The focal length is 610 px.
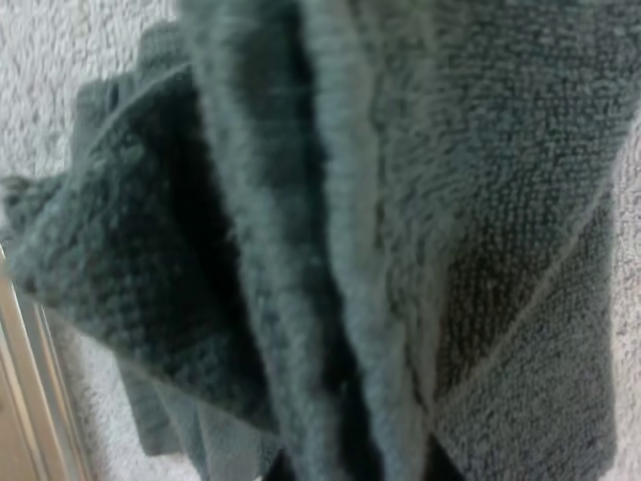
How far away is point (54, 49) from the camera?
15.8 cm

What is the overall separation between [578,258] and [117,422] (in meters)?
0.142

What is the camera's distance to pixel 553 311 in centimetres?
15.9

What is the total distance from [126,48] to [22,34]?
4.1 cm

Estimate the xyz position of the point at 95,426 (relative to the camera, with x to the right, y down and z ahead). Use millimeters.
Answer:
(-74, 55, 192)

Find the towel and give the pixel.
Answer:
(480, 149)

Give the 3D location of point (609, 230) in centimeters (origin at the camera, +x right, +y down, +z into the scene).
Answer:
(7.2, -0.5, 15.9)

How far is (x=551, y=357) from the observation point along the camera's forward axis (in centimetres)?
16.0

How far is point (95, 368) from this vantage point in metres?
0.182

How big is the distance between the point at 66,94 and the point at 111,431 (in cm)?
10.2

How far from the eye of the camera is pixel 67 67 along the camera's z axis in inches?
6.20

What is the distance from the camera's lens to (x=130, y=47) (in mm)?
154

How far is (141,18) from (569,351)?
13.8cm

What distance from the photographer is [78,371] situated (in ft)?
0.600

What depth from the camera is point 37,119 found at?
0.165 metres
